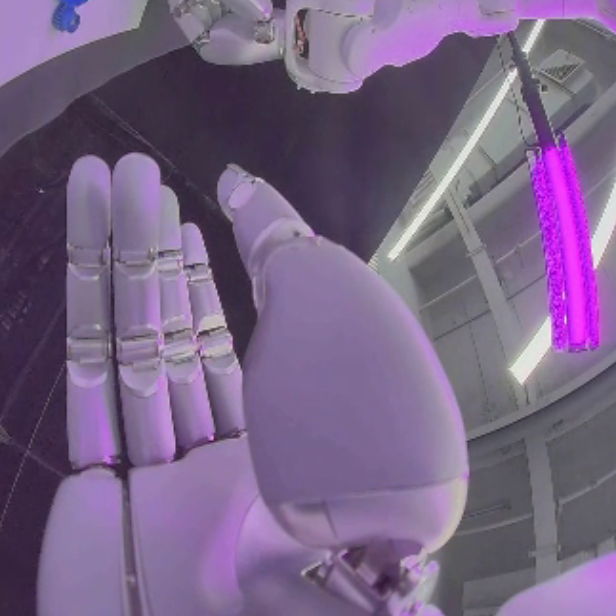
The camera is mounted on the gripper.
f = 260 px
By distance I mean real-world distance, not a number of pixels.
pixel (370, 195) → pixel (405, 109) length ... 39.6 centimetres.
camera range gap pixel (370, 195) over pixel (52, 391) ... 86.0 centimetres.
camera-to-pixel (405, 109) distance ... 108.1 centimetres.
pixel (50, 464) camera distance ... 36.7 centimetres.
